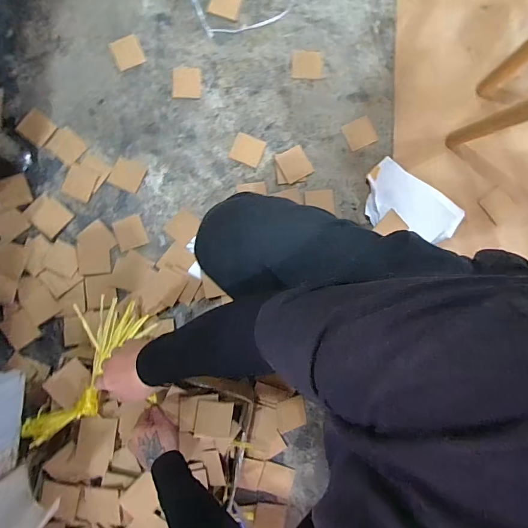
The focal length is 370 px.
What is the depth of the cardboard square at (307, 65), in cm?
85.2
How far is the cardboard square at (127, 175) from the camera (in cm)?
81.7
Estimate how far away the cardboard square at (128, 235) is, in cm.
81.4
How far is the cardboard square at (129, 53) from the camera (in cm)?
82.0
